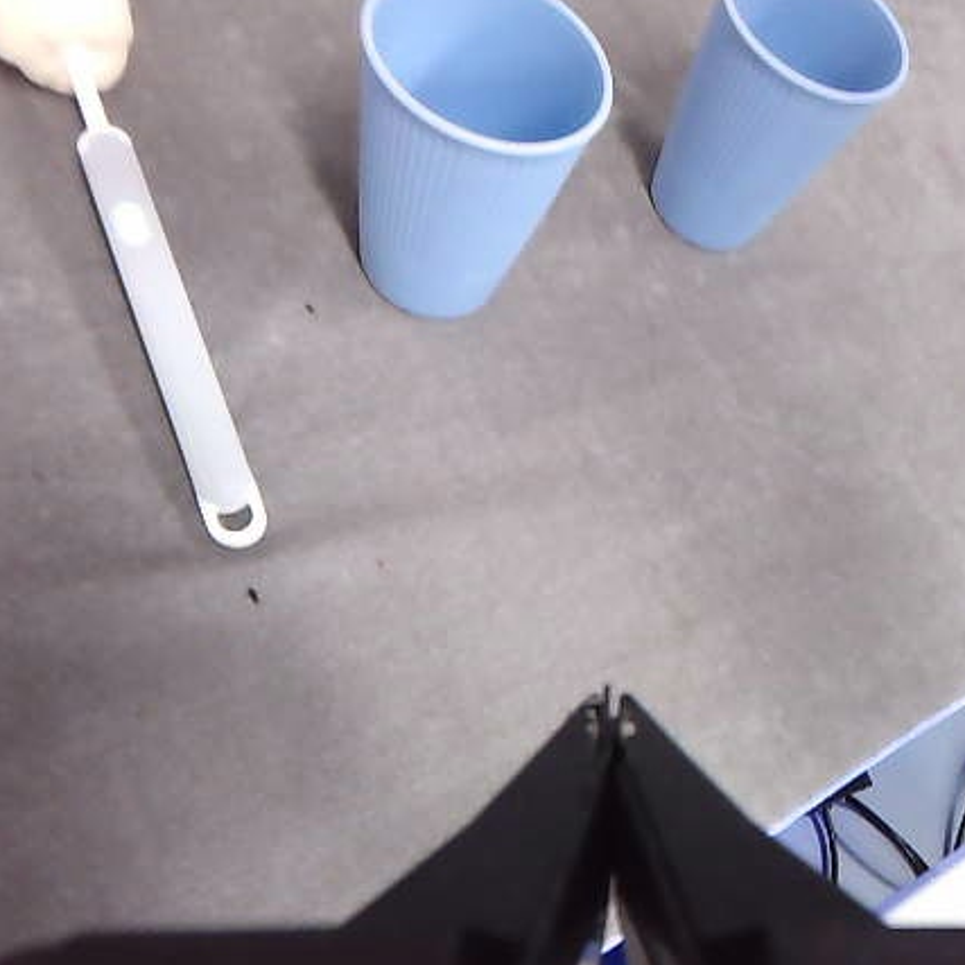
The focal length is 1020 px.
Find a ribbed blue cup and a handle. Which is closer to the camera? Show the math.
Ribbed blue cup: pixel (764, 82), depth ≈ 38.2 cm
Handle: pixel (213, 453), depth ≈ 34.0 cm
Depths: 34.0 < 38.2
Answer: handle
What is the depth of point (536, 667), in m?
0.361
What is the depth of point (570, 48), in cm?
35.7
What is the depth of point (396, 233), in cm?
36.7
